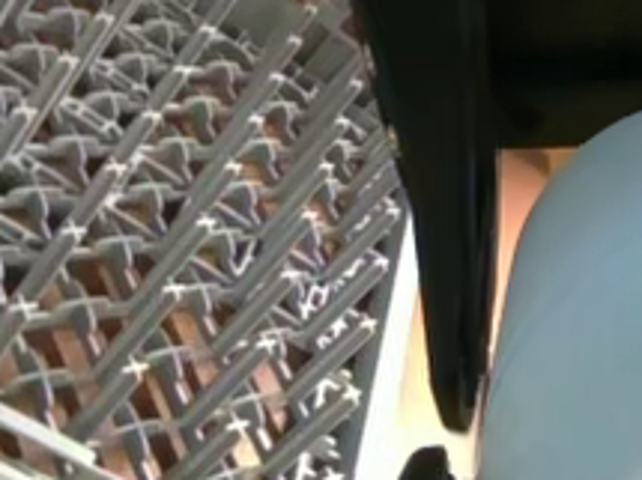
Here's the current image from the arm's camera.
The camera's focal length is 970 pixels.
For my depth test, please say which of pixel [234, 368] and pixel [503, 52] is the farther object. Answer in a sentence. Pixel [234, 368] is further away.
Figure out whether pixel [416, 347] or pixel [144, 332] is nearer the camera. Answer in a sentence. Pixel [144, 332] is closer.
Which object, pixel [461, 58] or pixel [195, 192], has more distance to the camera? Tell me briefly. Pixel [195, 192].
